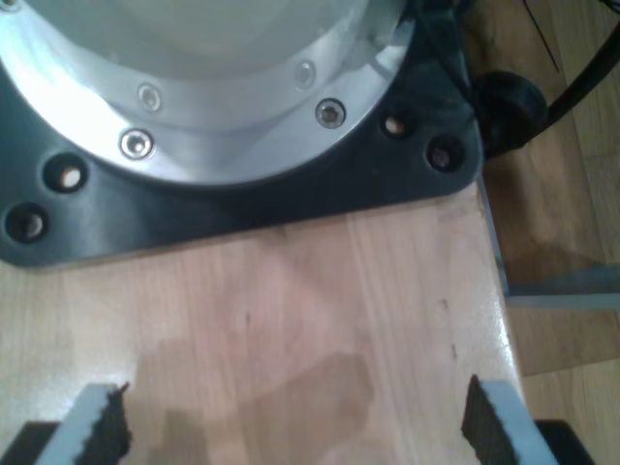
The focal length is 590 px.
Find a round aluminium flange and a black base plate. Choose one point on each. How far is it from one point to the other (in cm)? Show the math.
Round aluminium flange: at (225, 81), depth ≈ 10.5 cm
Black base plate: at (119, 213), depth ≈ 17.2 cm
Gap across the image ≈ 4.5 cm
Depth gap = 17.2 - 10.5 = 6.7 cm
Total distance = √(gap across the image² + depth gap²) = √(4.5² + 6.7²) = 8.1 cm
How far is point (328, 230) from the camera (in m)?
0.181
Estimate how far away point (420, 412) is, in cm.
17.8
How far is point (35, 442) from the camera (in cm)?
11.0
